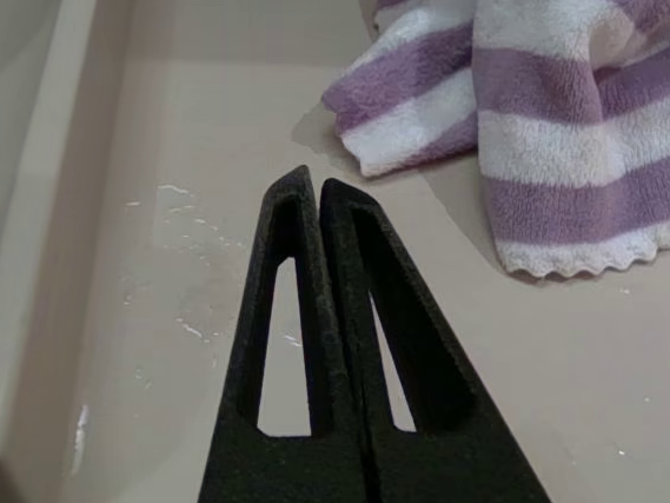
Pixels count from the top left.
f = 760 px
Question: Tell me the distance from the camera to pixel (632, 262).
[A] 32 cm
[B] 21 cm
[C] 9 cm
[D] 13 cm
Answer: A

Question: Work out how far pixel (241, 132) is from the camera's viewpoint.
[A] 17 cm
[B] 34 cm
Answer: B

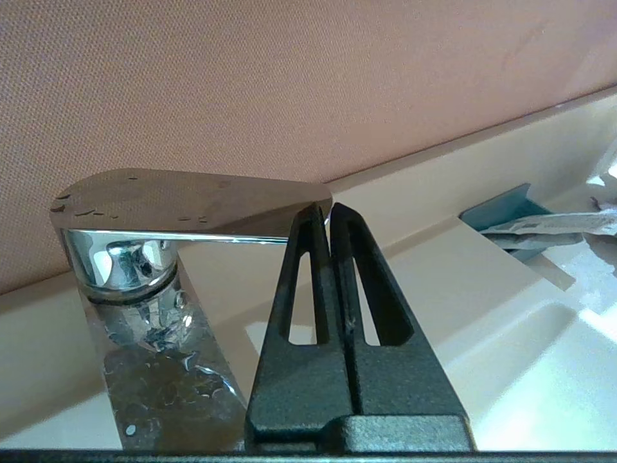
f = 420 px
Question: Tell me the distance from the camera to pixel (94, 157).
[A] 10 cm
[B] 20 cm
Answer: B

Question: Work out how far pixel (402, 325) is from the camera's viewpoint.
[A] 6 cm
[B] 9 cm
Answer: B

